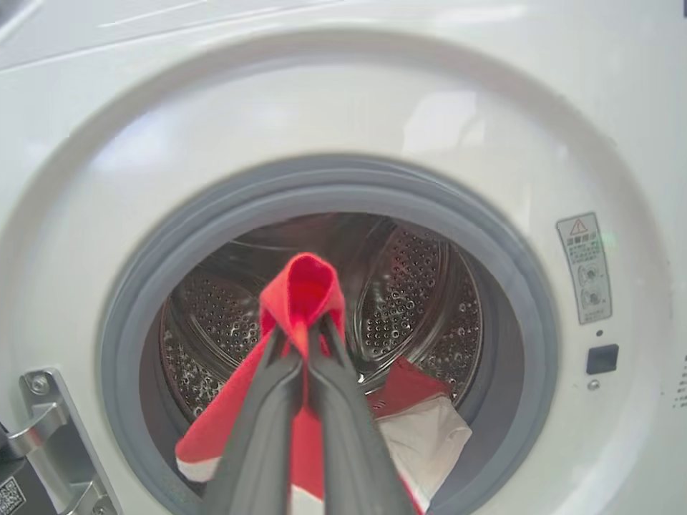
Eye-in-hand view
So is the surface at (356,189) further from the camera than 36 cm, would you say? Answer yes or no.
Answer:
no
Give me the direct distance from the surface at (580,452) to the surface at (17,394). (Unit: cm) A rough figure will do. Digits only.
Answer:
42
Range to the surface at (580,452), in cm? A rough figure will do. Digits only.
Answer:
29
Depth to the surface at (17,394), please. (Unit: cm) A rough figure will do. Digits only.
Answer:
21
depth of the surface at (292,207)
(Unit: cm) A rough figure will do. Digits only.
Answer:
20
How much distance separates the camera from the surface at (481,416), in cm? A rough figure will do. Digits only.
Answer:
29
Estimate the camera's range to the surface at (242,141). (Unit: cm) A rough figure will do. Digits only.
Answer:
19
